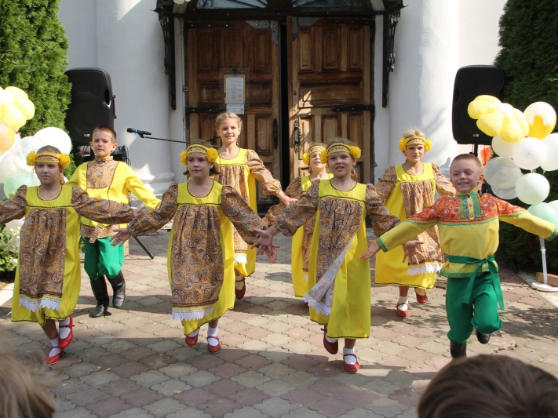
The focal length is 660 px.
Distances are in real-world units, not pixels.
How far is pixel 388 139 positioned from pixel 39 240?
6.80m

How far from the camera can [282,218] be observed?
16.9ft

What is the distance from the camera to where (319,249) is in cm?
499

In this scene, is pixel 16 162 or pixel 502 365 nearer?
pixel 502 365

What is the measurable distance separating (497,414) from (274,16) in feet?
32.8

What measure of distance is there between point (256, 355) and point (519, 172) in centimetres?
290

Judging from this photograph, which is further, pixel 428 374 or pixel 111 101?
pixel 111 101

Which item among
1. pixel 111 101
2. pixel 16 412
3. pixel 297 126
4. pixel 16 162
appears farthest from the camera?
pixel 297 126

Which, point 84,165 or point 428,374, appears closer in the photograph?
point 428,374

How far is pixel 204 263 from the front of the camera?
5.18 metres

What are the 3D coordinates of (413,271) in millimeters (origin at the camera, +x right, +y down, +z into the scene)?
(1247, 583, 6134)

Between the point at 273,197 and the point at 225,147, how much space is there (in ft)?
14.0

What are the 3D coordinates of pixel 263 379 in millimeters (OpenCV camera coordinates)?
(-114, 1239, 4777)

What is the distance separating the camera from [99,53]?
10.3 m

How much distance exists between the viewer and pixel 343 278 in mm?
4834

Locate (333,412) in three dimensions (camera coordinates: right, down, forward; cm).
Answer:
(35, 131, 424)

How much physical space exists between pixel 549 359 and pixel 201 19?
7.71 metres

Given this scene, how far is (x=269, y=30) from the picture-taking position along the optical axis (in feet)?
35.0

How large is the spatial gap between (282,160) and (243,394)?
699cm

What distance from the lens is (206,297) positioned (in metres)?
5.13

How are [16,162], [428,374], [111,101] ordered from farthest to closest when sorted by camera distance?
[111,101] → [16,162] → [428,374]

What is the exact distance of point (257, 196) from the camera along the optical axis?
11.0 meters

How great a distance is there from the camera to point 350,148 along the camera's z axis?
199 inches
